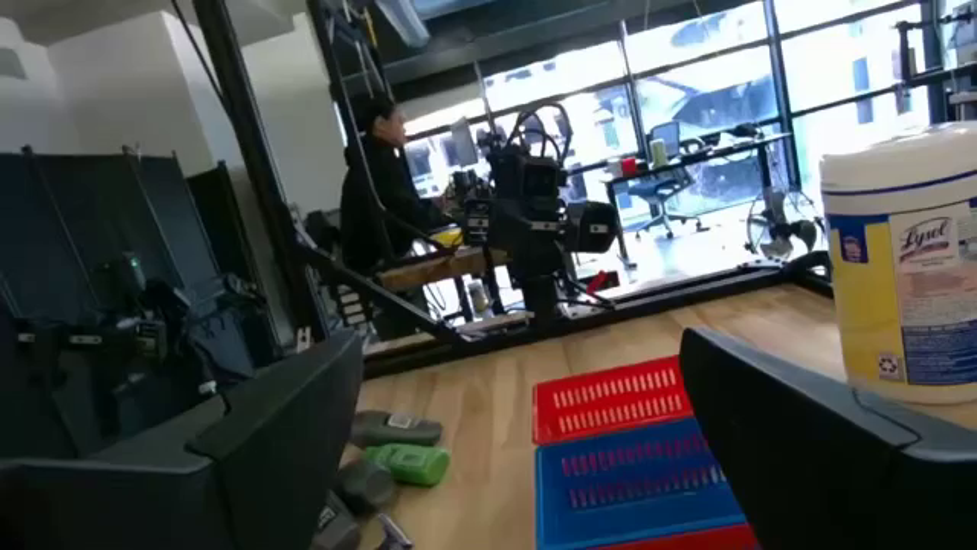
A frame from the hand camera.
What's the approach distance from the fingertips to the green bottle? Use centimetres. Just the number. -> 28.2
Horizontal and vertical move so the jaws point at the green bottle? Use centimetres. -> 7.8 left, 27.8 down
